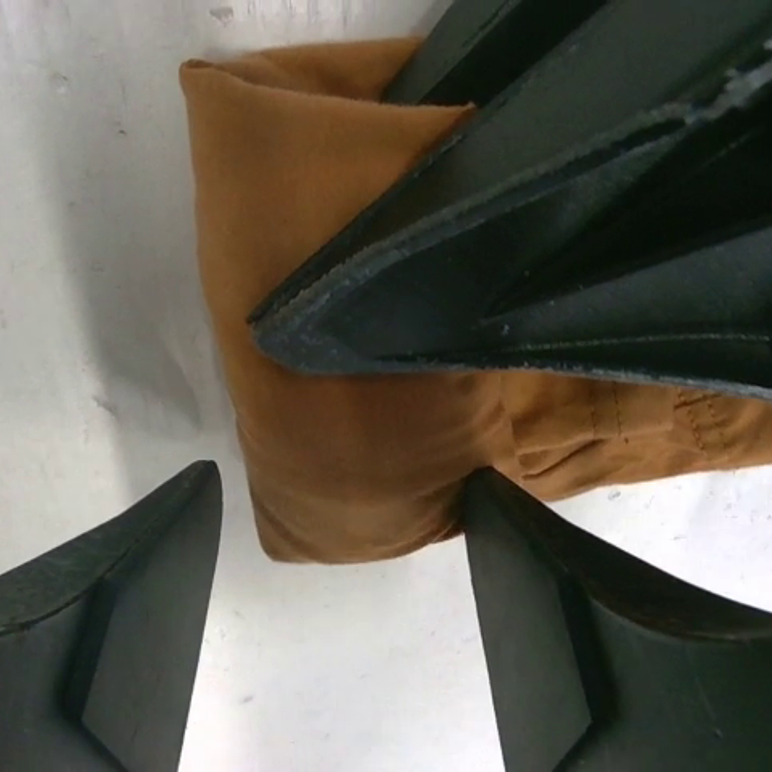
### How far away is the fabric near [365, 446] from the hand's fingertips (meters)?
About 0.022 meters.

